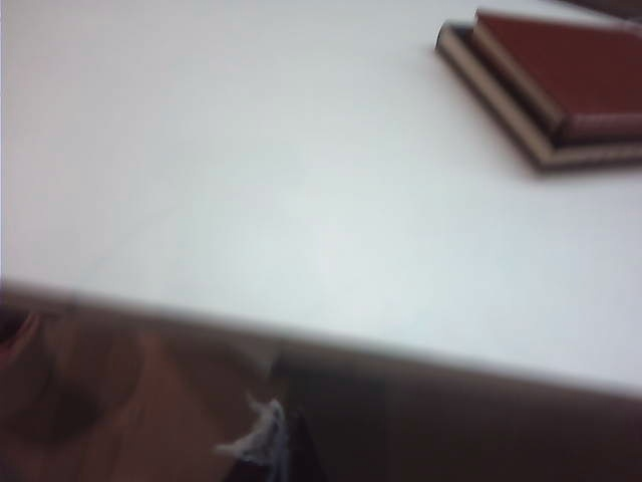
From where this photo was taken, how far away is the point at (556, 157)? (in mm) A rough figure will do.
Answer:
approx. 343 millimeters
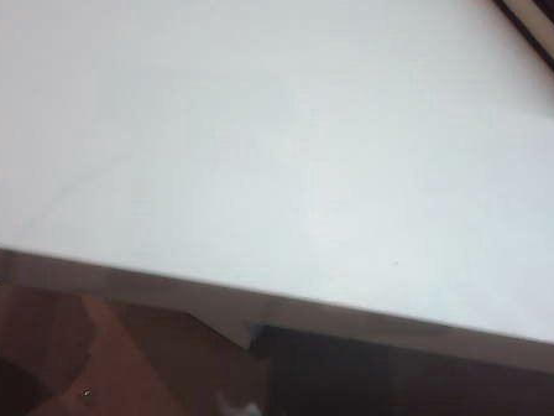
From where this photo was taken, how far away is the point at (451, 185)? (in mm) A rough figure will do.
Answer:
approx. 270 millimeters
